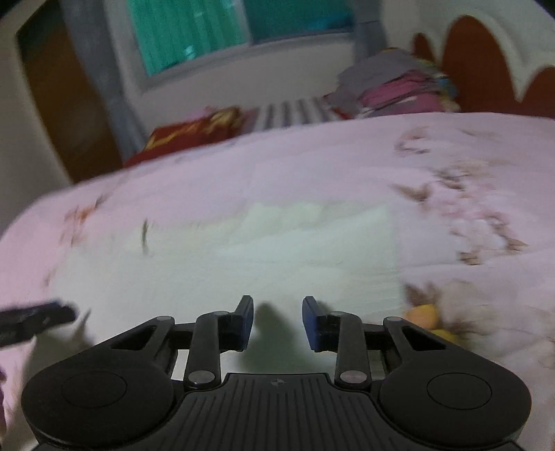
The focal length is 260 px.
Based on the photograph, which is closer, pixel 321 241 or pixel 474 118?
pixel 321 241

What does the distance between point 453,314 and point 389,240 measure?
0.083 m

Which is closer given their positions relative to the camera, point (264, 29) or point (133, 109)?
point (264, 29)

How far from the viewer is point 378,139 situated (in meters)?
0.337

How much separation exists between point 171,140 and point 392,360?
1.324m

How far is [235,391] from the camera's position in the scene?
5.2cm

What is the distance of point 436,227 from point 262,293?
0.165m

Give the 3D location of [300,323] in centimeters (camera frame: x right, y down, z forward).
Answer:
(1.8, 5.5, 16.8)

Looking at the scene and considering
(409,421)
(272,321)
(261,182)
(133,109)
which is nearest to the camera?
(409,421)

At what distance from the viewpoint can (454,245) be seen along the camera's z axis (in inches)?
7.18

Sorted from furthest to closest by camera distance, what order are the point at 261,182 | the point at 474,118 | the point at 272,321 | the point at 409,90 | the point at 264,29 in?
1. the point at 264,29
2. the point at 409,90
3. the point at 474,118
4. the point at 261,182
5. the point at 272,321

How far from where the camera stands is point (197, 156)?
421 mm

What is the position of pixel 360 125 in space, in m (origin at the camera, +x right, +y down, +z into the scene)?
(0.143, -0.190, 0.379)

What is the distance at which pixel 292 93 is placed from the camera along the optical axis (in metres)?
1.553

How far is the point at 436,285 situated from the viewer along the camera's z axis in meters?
0.164

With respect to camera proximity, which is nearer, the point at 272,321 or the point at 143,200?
the point at 272,321

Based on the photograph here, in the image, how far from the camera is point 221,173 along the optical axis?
35.2 centimetres

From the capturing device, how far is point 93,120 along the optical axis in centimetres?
151.3

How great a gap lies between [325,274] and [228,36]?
1836 millimetres

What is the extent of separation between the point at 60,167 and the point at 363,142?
263.2cm

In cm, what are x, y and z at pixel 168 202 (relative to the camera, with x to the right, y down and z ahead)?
(-14.4, -5.3, 33.0)

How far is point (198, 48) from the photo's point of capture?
4.477 feet

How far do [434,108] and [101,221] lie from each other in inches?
49.45
